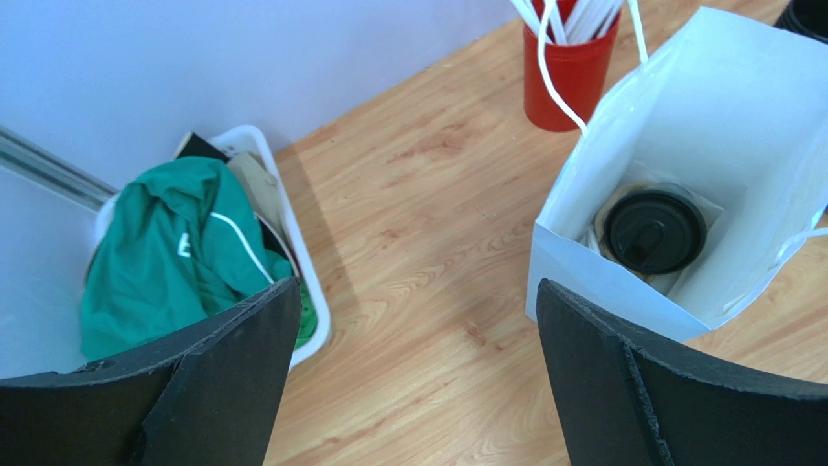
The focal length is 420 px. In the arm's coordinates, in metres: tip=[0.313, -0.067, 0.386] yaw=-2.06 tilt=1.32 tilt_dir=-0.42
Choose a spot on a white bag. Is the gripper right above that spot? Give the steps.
White bag: at (700, 87)
Going straight down, the gripper lands at: (495, 389)
Gap right in the image ≈ 0.200 m
Gap up in the image ≈ 0.218 m
Image right, in the arm's axes = (cos(yaw), sin(yaw)) = (cos(-2.06), sin(-2.06)) = (-0.470, -0.883)
Image up, in the arm's axes = (-sin(yaw), cos(yaw)) = (0.883, -0.470)
Move = gap right × image right + gap up × image up = 0.200 × (-0.470, -0.883) + 0.218 × (0.883, -0.470) = (0.098, -0.279) m
Goal = tip + move = (0.313, -0.067) + (0.098, -0.279) = (0.411, -0.346) m
Distance to move = √(0.098² + (-0.279)²) = 0.296 m
Lined up (within 0.02 m)? 0.296 ≥ 0.02, so no
